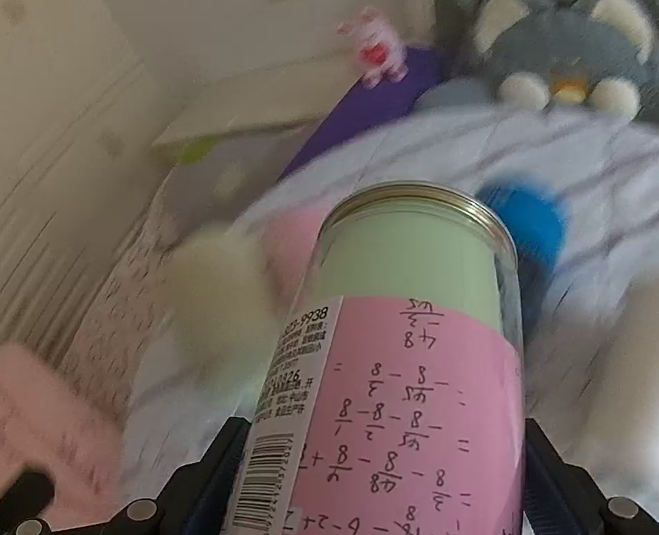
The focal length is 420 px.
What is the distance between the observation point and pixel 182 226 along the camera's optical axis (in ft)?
4.044

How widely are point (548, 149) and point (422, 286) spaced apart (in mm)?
300

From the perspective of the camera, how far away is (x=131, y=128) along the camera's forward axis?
1772mm

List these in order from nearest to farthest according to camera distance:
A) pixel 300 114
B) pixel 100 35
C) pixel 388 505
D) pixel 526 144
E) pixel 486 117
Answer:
pixel 388 505 → pixel 526 144 → pixel 486 117 → pixel 300 114 → pixel 100 35

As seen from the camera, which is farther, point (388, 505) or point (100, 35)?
point (100, 35)

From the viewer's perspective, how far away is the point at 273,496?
0.230 ft

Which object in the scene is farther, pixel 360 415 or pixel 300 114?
pixel 300 114

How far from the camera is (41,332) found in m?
1.492

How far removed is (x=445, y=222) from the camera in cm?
11.8

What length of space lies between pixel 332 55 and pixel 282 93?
0.776ft

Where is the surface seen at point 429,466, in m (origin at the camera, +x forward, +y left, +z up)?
(0.068, -0.017, -0.035)

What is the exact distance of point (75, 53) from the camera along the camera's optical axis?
1.447 metres

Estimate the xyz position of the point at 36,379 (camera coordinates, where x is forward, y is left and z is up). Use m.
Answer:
(0.877, 0.766, -0.256)

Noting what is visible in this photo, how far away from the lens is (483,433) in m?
0.076

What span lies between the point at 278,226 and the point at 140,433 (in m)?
0.199

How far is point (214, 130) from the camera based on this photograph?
1.336 metres

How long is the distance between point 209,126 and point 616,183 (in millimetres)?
1339
